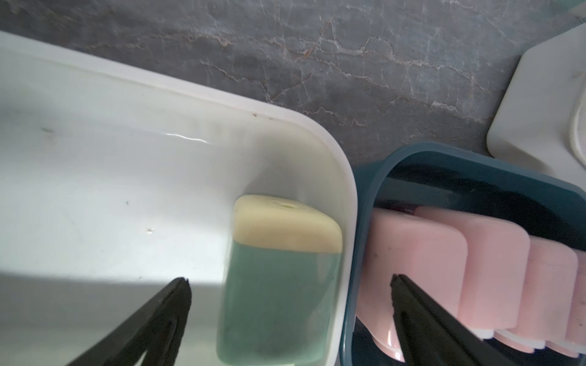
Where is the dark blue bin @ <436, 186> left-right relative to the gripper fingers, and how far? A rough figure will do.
Right: 15 centimeters

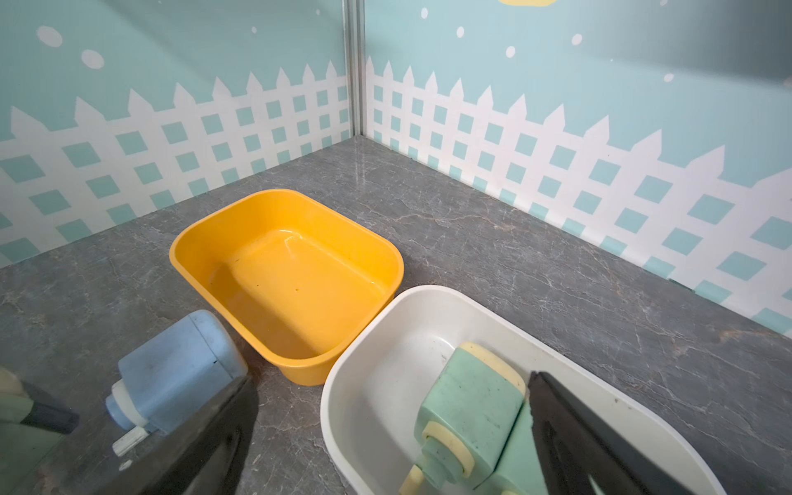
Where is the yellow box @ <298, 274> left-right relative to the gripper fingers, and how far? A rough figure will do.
Left: 12 centimeters

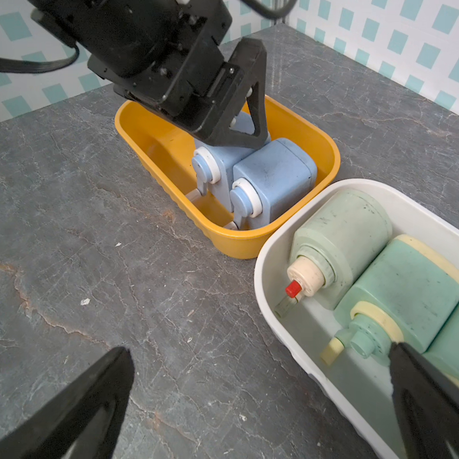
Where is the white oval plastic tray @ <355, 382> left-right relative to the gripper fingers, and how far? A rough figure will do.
Right: 8 centimeters

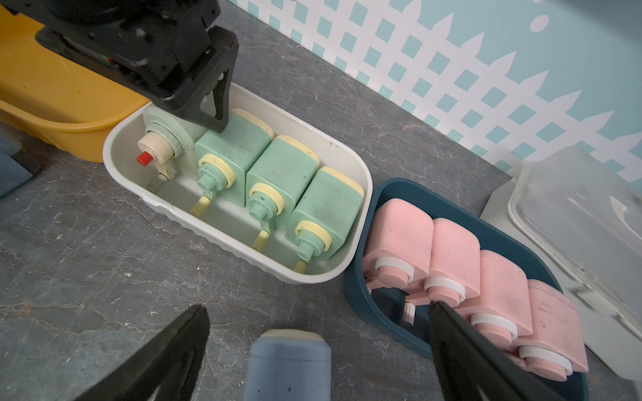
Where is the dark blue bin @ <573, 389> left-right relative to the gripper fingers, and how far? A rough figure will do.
Right: 22 centimeters

